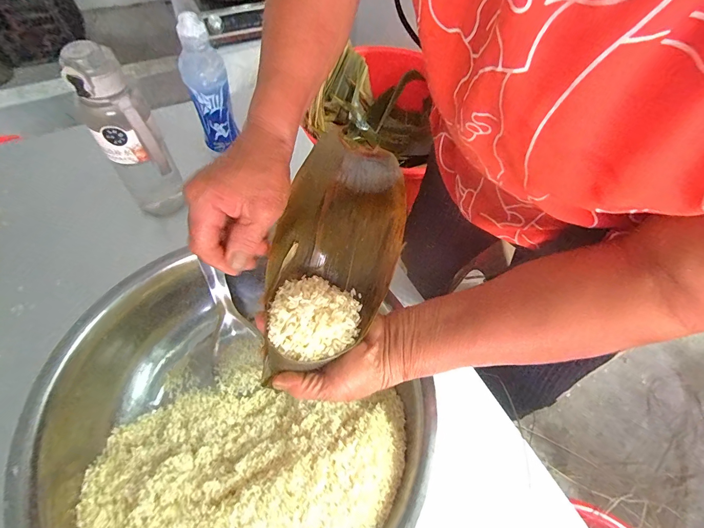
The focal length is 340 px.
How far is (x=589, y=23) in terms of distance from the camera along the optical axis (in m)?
0.14

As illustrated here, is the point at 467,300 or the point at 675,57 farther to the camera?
the point at 467,300

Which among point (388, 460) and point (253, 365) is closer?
point (388, 460)

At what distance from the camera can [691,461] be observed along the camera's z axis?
2.898 feet

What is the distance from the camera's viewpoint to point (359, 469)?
317 millimetres

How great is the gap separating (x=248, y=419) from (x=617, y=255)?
15.10 inches

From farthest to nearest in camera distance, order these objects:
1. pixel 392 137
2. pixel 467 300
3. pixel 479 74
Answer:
pixel 392 137 > pixel 467 300 > pixel 479 74

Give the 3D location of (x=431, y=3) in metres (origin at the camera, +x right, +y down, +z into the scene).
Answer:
(0.049, -0.160, 0.212)

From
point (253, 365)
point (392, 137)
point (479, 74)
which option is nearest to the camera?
point (479, 74)

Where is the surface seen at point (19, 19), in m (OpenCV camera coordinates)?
(-1.437, -1.058, 1.487)

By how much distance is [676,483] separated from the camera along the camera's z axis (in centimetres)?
85.5

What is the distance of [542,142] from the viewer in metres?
0.19

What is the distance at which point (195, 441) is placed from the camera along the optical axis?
0.37 m

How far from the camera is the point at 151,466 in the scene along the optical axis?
338 mm

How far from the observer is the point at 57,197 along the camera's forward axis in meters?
0.60

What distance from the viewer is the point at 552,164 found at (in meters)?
0.19

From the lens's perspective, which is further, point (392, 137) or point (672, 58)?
point (392, 137)

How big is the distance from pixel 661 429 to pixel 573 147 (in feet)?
3.82

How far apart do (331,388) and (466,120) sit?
0.22m

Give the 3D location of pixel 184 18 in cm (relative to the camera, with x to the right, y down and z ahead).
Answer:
(-23.8, -34.8, 48.7)

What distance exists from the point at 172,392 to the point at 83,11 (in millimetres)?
2338

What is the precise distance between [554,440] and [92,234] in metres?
1.17

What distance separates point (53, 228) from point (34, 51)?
1698 millimetres
